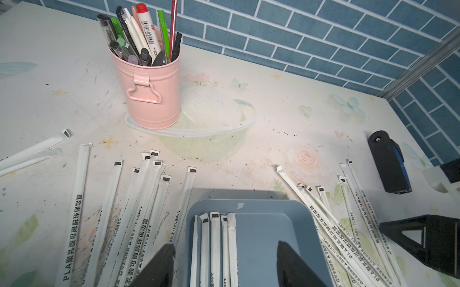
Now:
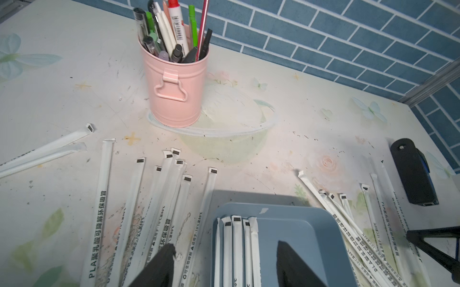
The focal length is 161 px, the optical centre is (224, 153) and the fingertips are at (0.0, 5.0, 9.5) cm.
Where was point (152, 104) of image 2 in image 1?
[130, 107]
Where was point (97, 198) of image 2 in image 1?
[72, 202]
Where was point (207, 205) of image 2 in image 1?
[185, 203]
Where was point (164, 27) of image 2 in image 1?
[134, 32]
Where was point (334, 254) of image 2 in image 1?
[309, 244]
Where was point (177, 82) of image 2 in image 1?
[148, 85]
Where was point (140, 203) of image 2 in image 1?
[118, 205]
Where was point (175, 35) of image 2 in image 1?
[147, 39]
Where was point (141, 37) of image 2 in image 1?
[109, 42]
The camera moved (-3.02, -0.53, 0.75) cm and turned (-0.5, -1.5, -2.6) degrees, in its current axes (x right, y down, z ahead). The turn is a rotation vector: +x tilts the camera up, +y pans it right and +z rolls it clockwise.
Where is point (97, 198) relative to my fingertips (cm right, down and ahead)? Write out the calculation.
Same point in image 1: (72, 202)
Lens distortion: small
Without the rotation = (72, 202) rotated by (0.5, 1.5, 2.6) degrees = (78, 193)
Disparity in x = 78 − 97 = -19 px
Pixels from centre = 78 − 224 = -146 px
Depth = (focal length × move right − pixels from centre × move ahead) / disparity = (161 × (-3.02) − (-146) × 0.75) / (-19) = (-486.22 − (-109.5)) / (-19) = -376.72 / (-19) = 19.8 cm
Right of the camera ≈ -15.7 cm
Down from the camera ≈ 5.2 cm
Offset = (right, down, depth) − fingertips = (-15.7, 5.2, 19.8) − (0.0, 5.0, 9.5) = (-15.7, 0.2, 10.3) cm
Would closing now pinch that exact spot? no
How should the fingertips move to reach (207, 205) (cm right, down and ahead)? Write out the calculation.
Same point in image 1: (185, 203)
Lens distortion: small
Without the rotation = (185, 203) rotated by (0.5, 1.5, 2.6) degrees = (187, 199)
Disparity in x = 187 − 207 = -20 px
Pixels from centre = 187 − 224 = -37 px
Depth = (focal length × move right − pixels from centre × move ahead) / disparity = (161 × (-3.02) − (-37) × 0.75) / (-20) = (-486.22 − (-27.75)) / (-20) = -458.47 / (-20) = 22.9 cm
Right of the camera ≈ -2.5 cm
Down from the camera ≈ 6.9 cm
Offset = (right, down, depth) − fingertips = (-2.5, 6.9, 22.9) − (0.0, 5.0, 9.5) = (-2.5, 1.9, 13.4) cm
Would closing now pinch that exact spot? no
